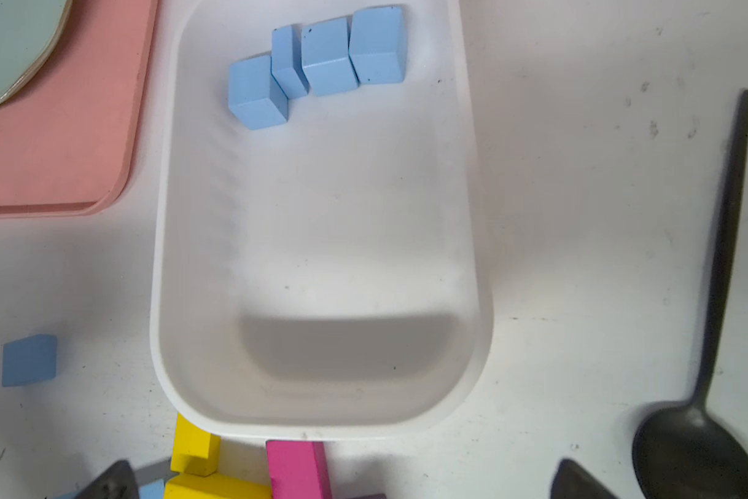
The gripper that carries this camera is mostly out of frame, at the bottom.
The white tray at (x=320, y=294) lies roughly 16cm from the fingertips.
Lining the jaws up with the narrow blue block at (x=329, y=71) requires a translation of 1cm to the left and 6cm up.
Of the black spoon and the pink tray at (x=38, y=158), the one the claw is nearest to is the black spoon.
